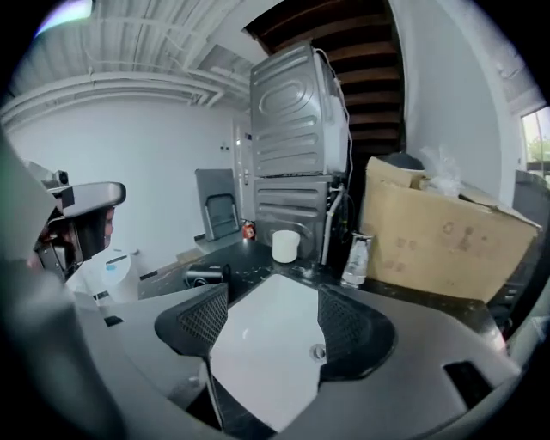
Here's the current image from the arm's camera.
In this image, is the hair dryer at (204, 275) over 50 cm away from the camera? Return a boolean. False
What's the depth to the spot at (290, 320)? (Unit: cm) 24
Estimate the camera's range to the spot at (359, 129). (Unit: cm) 133
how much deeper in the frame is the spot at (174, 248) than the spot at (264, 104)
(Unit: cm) 97
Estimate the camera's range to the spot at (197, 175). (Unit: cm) 154
